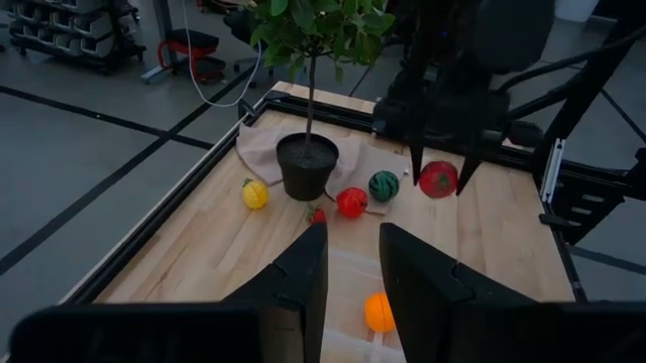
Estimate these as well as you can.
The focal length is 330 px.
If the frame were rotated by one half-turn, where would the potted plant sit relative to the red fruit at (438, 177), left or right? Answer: right
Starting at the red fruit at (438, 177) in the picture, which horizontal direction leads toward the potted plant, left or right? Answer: left
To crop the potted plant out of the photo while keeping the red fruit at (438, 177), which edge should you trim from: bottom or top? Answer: top
